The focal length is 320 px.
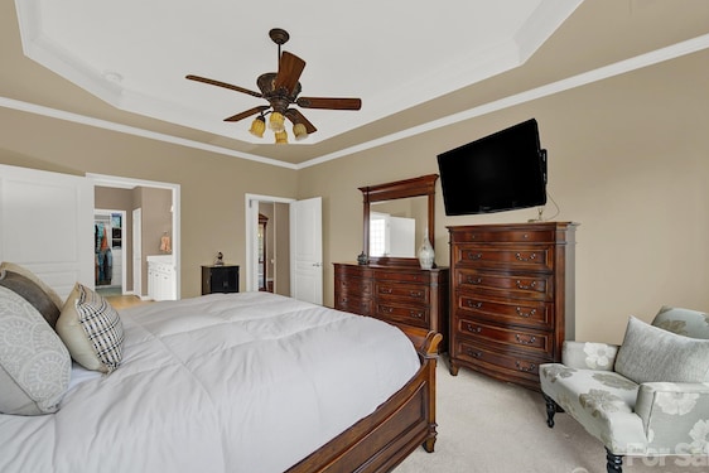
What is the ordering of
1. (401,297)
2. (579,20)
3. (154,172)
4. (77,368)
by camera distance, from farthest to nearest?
(154,172)
(401,297)
(579,20)
(77,368)

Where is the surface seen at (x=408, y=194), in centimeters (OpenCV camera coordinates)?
(65, -50, 396)

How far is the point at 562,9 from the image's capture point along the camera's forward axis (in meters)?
2.11

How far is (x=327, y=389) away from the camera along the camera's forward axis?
1.27 m

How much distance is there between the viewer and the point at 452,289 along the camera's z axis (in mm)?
2945

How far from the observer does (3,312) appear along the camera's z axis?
966 mm

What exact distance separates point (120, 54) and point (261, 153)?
91.3 inches

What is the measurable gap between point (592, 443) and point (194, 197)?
15.6 feet

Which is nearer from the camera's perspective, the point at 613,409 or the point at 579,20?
the point at 613,409

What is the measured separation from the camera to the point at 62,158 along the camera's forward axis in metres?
3.50

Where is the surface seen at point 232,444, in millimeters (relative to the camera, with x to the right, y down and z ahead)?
(-379, 650, 985)

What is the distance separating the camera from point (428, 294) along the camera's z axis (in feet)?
10.7

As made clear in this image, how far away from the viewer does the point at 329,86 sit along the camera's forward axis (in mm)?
3259

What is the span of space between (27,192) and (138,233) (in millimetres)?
4193

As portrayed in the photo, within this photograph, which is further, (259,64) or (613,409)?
(259,64)

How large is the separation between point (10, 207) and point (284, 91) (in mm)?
2957

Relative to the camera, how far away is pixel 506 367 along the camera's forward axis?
255 cm

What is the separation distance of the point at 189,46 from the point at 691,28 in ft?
11.6

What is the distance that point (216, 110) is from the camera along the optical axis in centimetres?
390

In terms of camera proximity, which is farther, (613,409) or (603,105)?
(603,105)

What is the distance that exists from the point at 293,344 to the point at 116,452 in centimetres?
72

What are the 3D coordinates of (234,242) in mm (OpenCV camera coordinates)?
(-1795, 104, 4820)

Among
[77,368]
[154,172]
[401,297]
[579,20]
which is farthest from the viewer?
[154,172]
